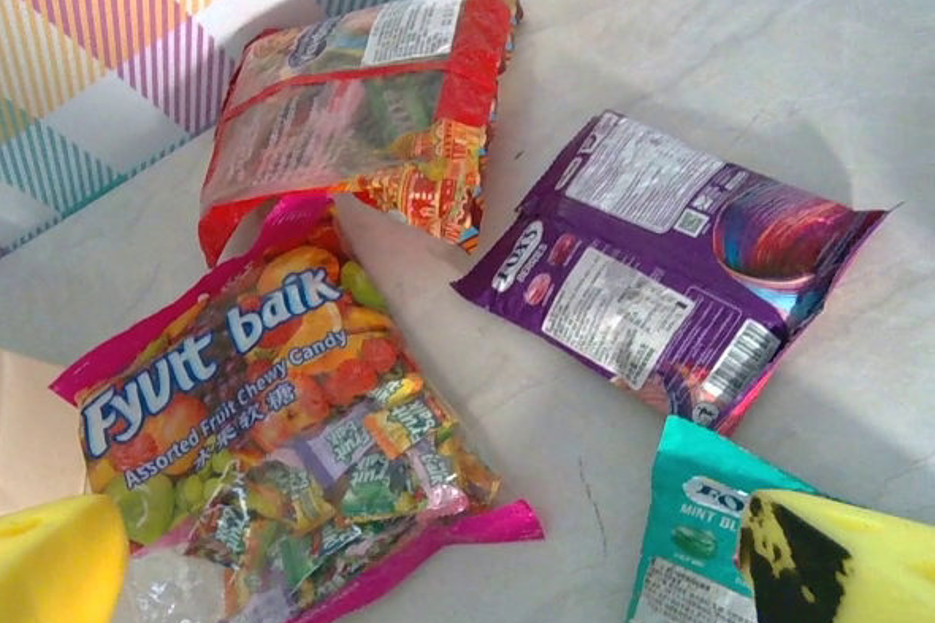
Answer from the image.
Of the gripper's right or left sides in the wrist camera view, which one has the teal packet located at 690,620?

right

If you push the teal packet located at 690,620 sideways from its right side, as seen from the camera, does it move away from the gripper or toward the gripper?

toward the gripper

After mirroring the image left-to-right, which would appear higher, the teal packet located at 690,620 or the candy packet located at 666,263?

the candy packet

